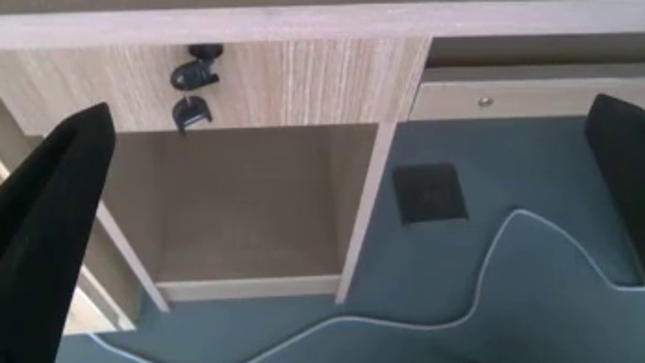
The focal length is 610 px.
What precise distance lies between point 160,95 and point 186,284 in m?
0.46

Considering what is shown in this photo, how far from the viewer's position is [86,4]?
0.32 metres

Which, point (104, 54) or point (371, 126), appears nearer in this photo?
point (104, 54)

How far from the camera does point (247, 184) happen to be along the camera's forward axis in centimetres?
89.2

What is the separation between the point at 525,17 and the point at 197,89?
21.2 centimetres

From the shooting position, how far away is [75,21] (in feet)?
1.06

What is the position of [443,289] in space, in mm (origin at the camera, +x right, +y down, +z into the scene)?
(188, 171, 984)

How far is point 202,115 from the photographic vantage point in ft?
1.34

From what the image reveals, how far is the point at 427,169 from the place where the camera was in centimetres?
107.3

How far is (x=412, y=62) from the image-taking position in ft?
1.36

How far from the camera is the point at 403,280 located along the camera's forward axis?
982mm

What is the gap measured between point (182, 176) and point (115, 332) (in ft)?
0.82

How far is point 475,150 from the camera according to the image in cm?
109.9

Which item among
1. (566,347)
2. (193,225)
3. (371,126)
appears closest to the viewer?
(371,126)

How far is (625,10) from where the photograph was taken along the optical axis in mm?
364

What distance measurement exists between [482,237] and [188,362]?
0.51m

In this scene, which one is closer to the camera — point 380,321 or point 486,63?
point 486,63

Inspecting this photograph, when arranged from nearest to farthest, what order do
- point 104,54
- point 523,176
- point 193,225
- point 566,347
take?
point 104,54, point 193,225, point 566,347, point 523,176

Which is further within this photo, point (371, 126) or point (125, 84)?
point (371, 126)

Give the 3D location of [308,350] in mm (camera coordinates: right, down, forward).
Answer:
(-23, 251, 917)

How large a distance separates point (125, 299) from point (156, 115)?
1.562 feet

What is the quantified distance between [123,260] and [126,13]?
557mm

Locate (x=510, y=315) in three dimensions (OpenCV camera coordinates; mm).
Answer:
(289, 209, 979)
